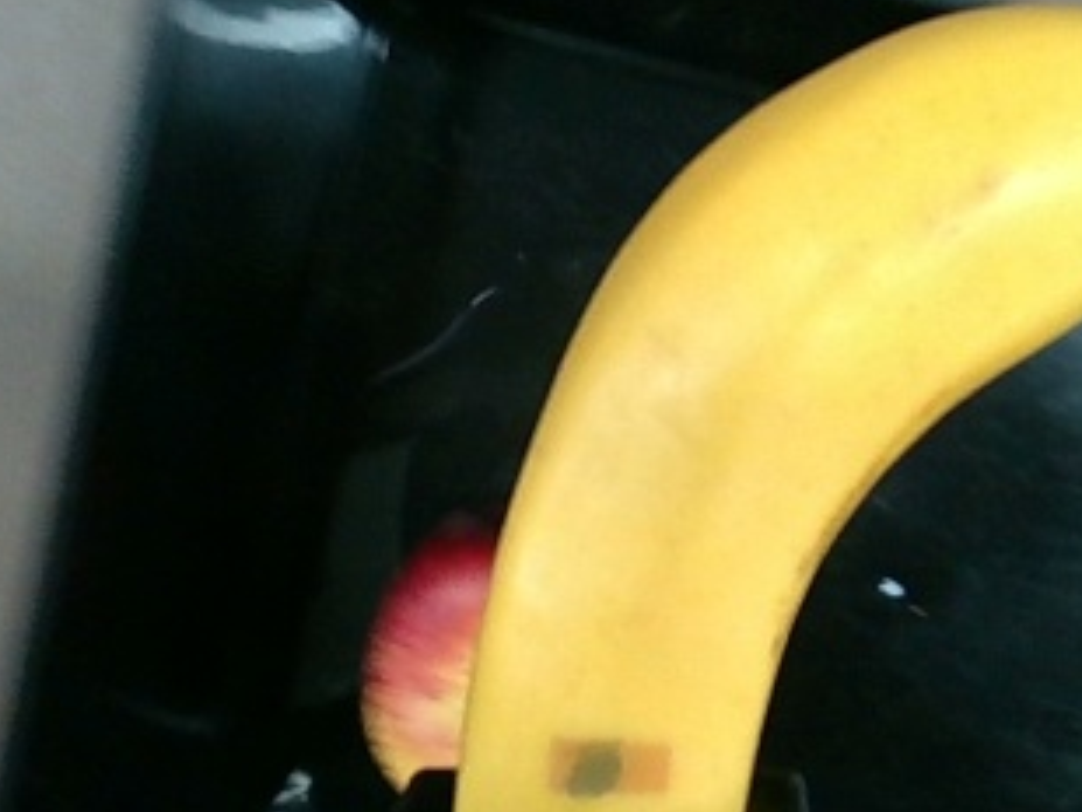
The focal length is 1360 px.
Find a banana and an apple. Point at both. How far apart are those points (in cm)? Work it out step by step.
Banana: at (950, 194), depth ≈ 13.0 cm
Apple: at (421, 642), depth ≈ 26.4 cm
Difference in the image plane ≈ 10.3 cm
Depth difference = 26.4 − 13.0 = 13.4 cm
Distance = √(difference in the image plane² + depth difference²) = √(10.3² + 13.4²) = 16.9 cm
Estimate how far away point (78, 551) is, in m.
0.236
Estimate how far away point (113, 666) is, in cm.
26.2
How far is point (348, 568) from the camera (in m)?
0.333
